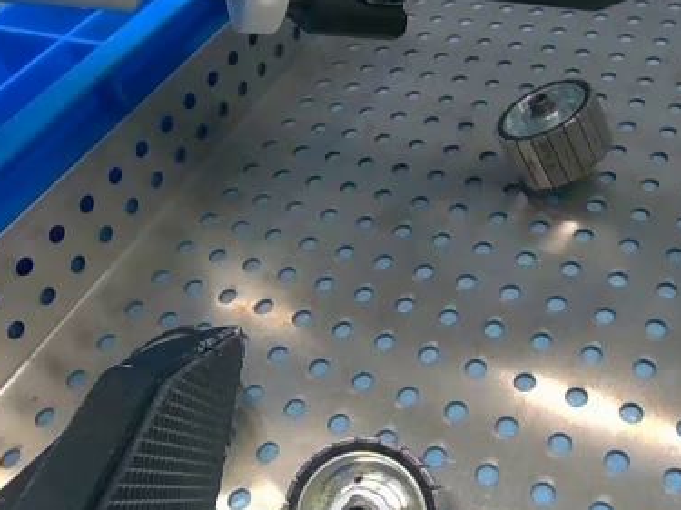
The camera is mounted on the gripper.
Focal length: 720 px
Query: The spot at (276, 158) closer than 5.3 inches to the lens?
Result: No.
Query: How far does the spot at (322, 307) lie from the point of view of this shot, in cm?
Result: 25 centimeters.
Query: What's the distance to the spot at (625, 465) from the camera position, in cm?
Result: 19 centimeters.
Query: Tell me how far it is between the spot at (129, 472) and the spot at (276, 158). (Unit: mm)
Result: 257 millimeters.
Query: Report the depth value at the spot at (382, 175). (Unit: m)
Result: 0.30 meters.
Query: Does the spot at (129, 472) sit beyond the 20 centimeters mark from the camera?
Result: No.
